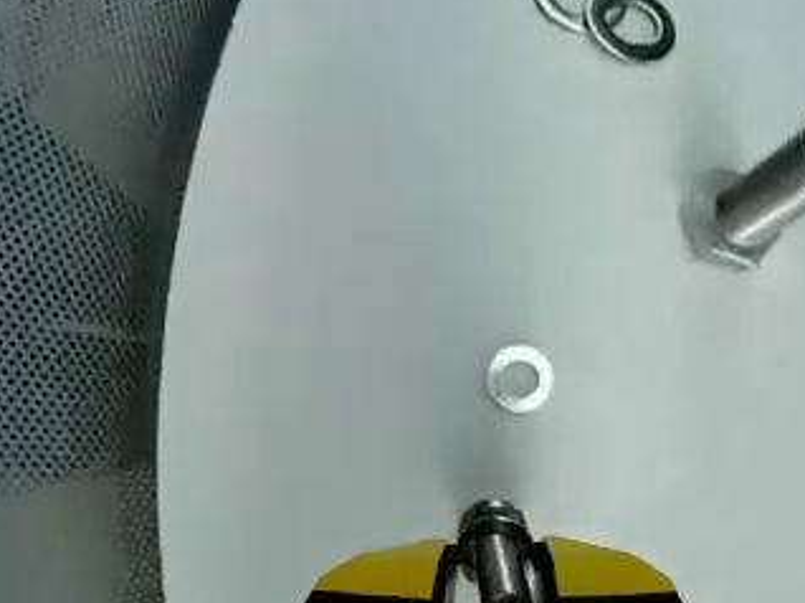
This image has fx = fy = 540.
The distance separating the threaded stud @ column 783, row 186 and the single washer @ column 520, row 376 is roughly 0.093 meters.
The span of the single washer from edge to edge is 0.020 meters.
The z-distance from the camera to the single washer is 0.159 meters.
